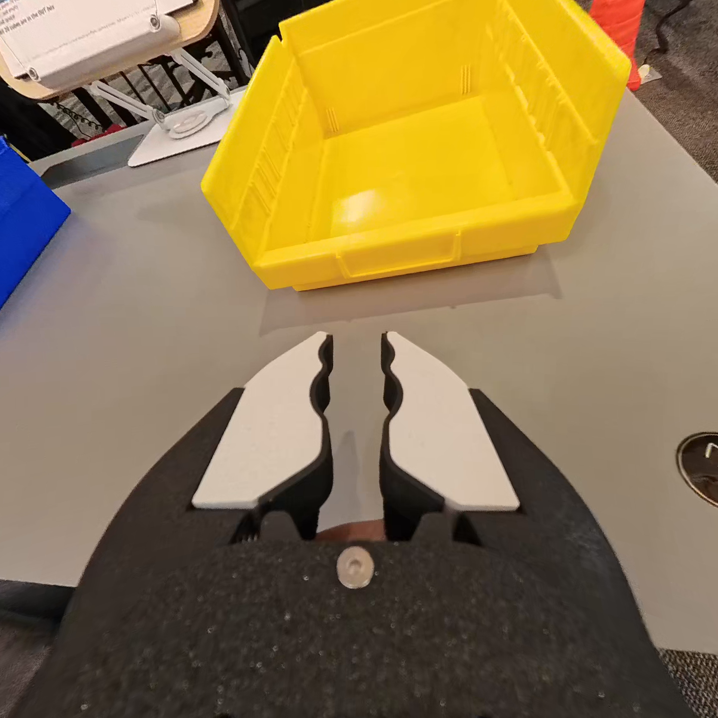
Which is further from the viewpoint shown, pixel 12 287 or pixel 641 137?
pixel 12 287

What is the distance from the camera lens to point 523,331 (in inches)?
7.46

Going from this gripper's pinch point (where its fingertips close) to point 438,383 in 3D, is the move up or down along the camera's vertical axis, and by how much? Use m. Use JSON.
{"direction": "down", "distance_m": 0.018}

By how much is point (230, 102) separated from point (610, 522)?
72.6 cm

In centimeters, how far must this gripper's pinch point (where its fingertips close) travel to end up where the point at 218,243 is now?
26.9

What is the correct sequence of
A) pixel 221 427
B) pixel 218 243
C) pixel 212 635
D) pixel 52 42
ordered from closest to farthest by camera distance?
pixel 212 635 → pixel 221 427 → pixel 218 243 → pixel 52 42

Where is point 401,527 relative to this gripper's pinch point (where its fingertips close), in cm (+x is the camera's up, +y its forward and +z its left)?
(-9.6, 1.1, -2.2)

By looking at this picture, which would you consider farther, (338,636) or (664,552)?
(664,552)

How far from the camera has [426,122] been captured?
33.6 cm

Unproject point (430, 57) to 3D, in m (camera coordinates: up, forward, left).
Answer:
(0.317, 0.317, -0.075)

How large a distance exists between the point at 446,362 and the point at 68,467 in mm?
296

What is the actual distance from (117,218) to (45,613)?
454mm

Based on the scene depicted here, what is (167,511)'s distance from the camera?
0.198ft

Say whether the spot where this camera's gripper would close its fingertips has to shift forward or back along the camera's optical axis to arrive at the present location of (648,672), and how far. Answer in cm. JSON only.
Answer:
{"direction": "back", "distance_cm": 10.1}

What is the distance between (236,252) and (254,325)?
0.108m

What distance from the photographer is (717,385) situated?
5.87 inches

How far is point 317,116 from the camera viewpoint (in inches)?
14.18

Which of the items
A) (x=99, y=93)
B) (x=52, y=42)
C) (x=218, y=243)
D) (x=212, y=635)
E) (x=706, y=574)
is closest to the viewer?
(x=212, y=635)

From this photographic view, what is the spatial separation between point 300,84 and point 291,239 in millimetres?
212

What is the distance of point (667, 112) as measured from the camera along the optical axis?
3.880 ft

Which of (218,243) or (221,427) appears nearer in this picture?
(221,427)

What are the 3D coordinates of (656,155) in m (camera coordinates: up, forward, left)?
(0.154, 0.228, -0.226)

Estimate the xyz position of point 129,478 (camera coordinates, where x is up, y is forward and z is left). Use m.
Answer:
(-0.085, 0.213, 0.162)

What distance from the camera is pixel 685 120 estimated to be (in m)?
1.137

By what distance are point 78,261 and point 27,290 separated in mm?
75

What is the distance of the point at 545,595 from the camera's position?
46 mm

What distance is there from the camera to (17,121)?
3.694 feet
